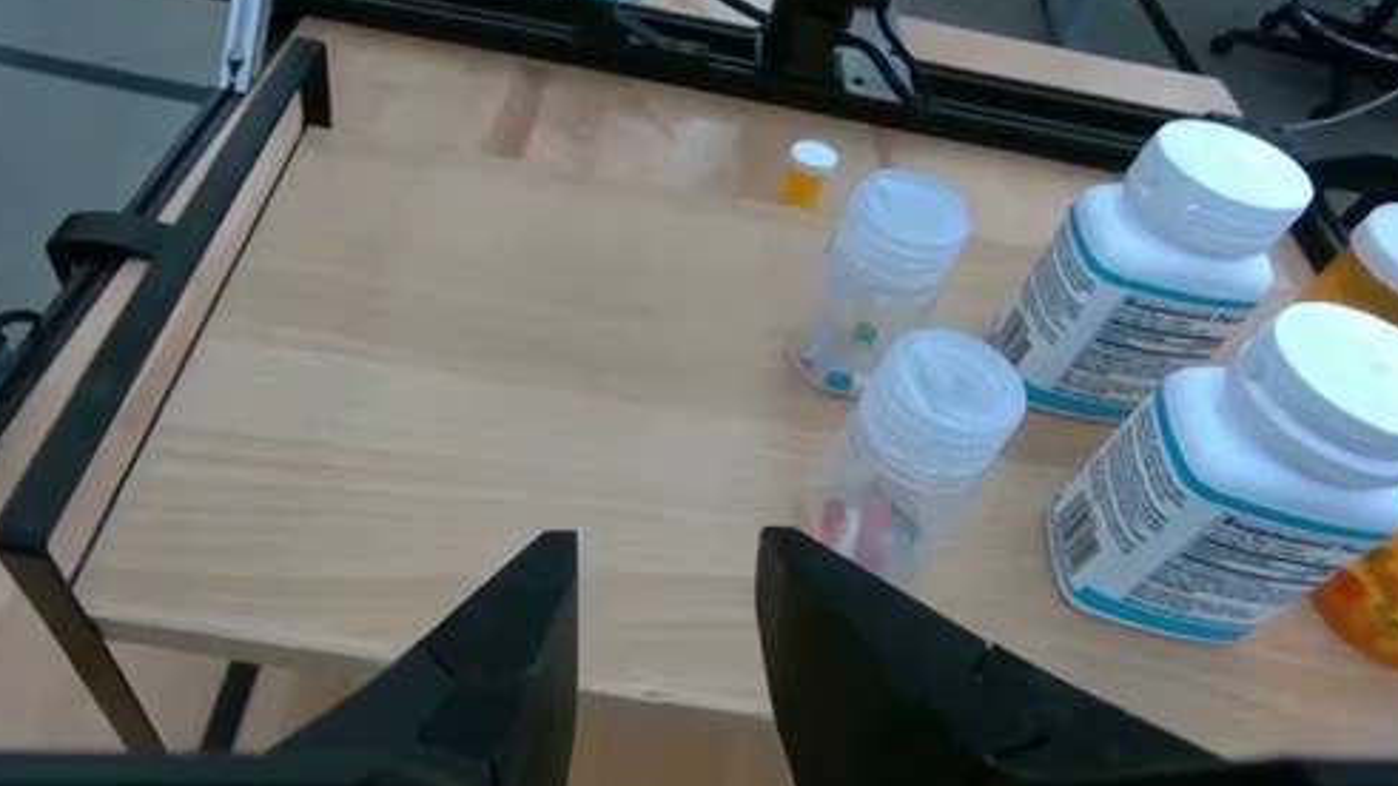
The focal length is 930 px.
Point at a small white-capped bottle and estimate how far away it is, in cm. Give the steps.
Pixel: (1151, 274)
Edge pixels: (1073, 202), (1225, 340)
Apparent size = √((1225 - 1073)² + (340 - 202)²) = 205 px
Physical size ≈ 5.5 cm
Depth = focal length × physical size / apparent size = 930 × 5.5 / 205 = 25.0 cm
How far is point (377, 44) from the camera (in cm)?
64.2
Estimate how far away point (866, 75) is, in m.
0.657
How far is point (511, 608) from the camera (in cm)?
8.2
